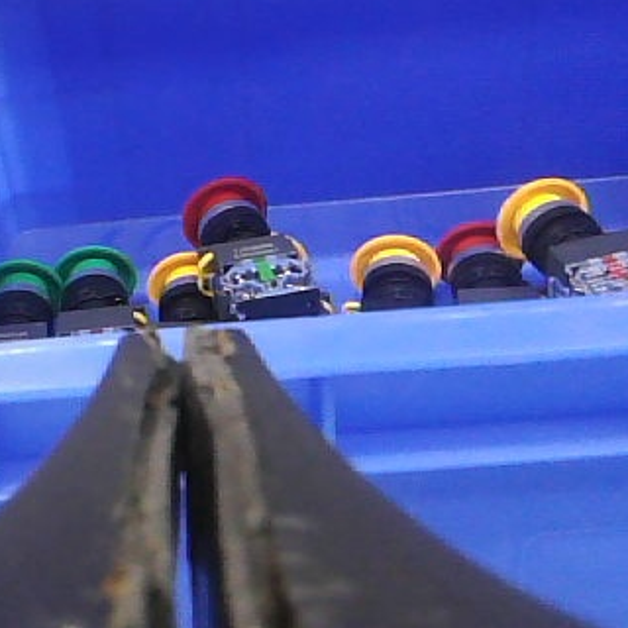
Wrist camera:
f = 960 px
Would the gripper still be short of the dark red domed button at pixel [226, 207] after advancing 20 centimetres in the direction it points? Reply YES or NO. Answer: YES
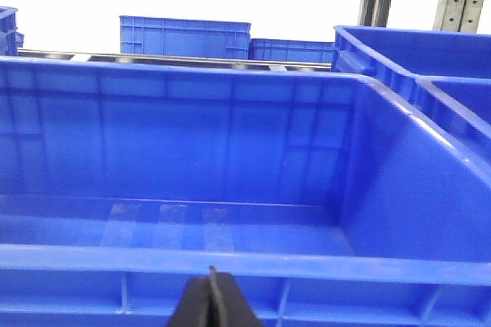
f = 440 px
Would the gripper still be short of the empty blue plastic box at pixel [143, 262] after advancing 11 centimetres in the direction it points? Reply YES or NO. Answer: NO
